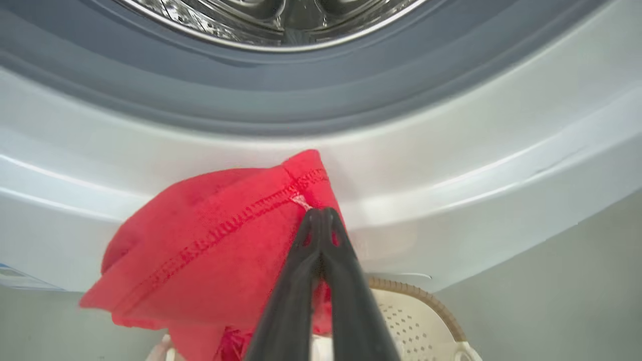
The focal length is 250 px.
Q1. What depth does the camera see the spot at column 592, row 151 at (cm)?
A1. Around 12.1 centimetres.

